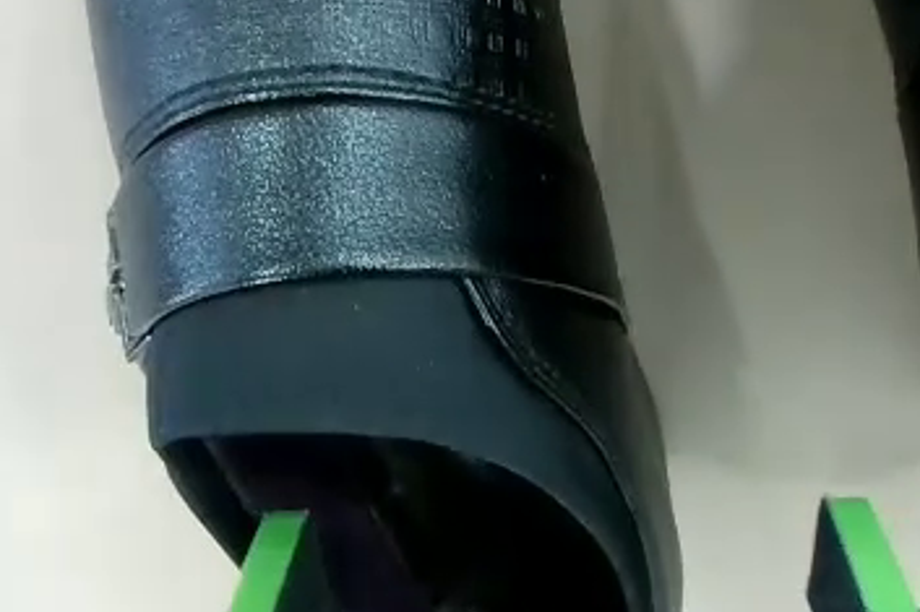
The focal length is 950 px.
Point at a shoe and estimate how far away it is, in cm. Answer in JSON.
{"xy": [366, 300], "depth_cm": 11.1}
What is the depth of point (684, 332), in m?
0.215
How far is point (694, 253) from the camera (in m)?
0.205
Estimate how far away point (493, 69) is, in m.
0.123
